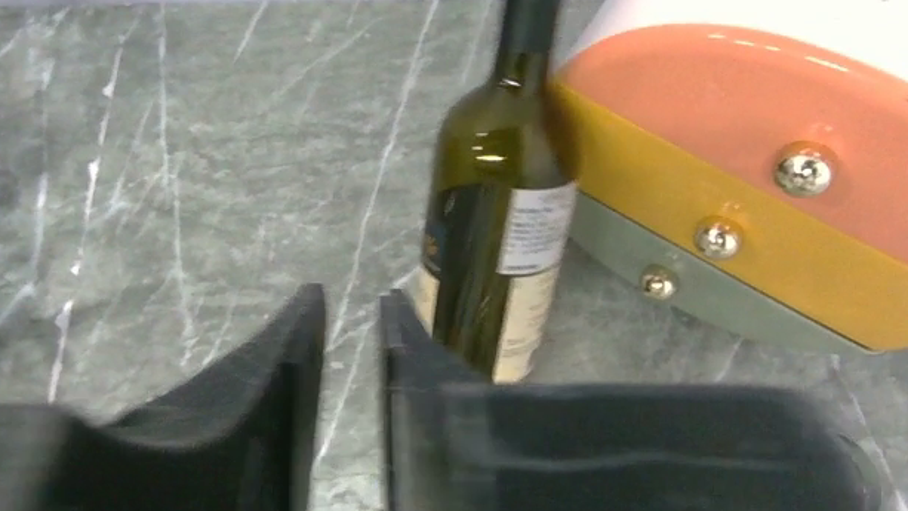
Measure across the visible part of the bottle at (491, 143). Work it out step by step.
Actual size ≈ 5.6 cm
Edges: (438, 135), (557, 153)
Apparent size = √((557 - 438)² + (153 - 135)²) = 120 px
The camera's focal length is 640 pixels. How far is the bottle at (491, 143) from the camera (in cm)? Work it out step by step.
Distance from the camera = focal length · actual size / apparent size = 640 · 5.6 / 120 = 29.9 cm
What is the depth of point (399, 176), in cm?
49.7
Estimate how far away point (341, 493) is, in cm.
41.4
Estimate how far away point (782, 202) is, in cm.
28.7
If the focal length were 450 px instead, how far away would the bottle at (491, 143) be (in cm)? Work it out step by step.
Distance from the camera = focal length · actual size / apparent size = 450 · 5.6 / 120 = 21.0 cm
